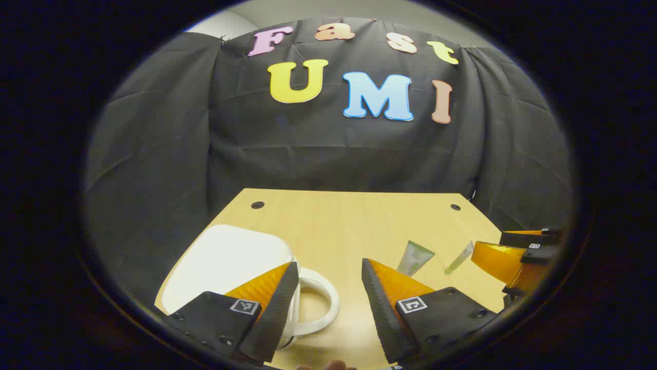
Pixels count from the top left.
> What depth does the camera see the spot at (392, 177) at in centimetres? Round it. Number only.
86
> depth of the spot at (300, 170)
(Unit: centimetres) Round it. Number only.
89
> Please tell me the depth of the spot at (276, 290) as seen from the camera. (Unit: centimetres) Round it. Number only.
9
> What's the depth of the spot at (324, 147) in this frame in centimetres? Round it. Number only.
83
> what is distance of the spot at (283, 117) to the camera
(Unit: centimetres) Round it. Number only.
79
